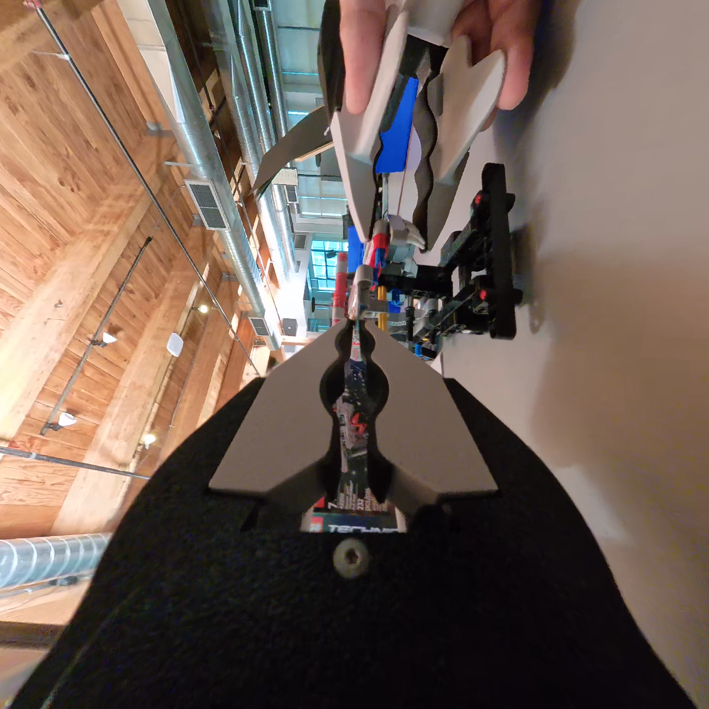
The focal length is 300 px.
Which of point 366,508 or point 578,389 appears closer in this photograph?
point 578,389

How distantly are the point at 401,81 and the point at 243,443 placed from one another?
0.875ft

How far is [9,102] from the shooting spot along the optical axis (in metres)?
2.189

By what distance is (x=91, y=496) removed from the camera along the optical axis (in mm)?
2841

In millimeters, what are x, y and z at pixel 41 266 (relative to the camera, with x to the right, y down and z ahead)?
(-2621, -734, 2488)

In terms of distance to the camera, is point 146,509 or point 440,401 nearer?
point 146,509

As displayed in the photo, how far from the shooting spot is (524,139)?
14.3 centimetres

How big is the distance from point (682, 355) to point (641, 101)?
7.2cm

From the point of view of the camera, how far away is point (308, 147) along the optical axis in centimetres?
103.8

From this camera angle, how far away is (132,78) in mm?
3227

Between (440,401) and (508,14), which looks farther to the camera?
(508,14)

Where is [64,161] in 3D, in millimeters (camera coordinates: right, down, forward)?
(-2561, -1698, 2623)

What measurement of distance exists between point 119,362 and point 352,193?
420.9 centimetres

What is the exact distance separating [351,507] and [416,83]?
58.8 cm

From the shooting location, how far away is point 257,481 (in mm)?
66

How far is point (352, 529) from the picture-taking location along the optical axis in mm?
365

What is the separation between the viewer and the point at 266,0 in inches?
187.98
